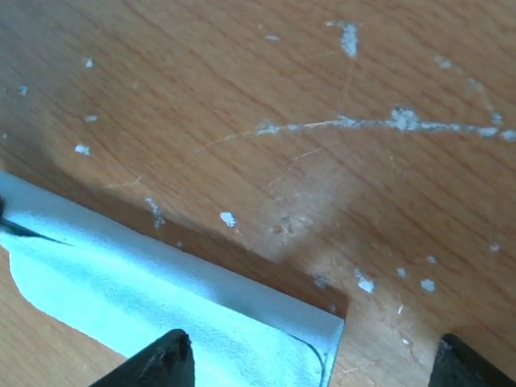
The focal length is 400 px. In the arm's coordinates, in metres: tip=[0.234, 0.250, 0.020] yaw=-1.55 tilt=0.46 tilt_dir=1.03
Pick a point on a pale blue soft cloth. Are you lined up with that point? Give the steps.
Pale blue soft cloth: pixel (108, 280)
Spot straight below the gripper: (326, 331)
Gap right in the picture ≈ -0.076 m
Gap up in the picture ≈ 0.002 m
Picture right, in the arm's axes = (cos(yaw), sin(yaw)) = (cos(-1.55), sin(-1.55)) = (0.021, -1.000)
Picture up, in the arm's axes = (-sin(yaw), cos(yaw)) = (1.000, 0.021)
Move = gap right × picture right + gap up × picture up = -0.076 × (0.021, -1.000) + 0.002 × (1.000, 0.021) = (0.000, 0.076) m
Goal = tip + move = (0.234, 0.250) + (0.000, 0.076) = (0.234, 0.326) m
Distance to move = √(0.000² + 0.076²) = 0.076 m
Lined up (within 0.02 m)? 0.076 ≥ 0.02, so no
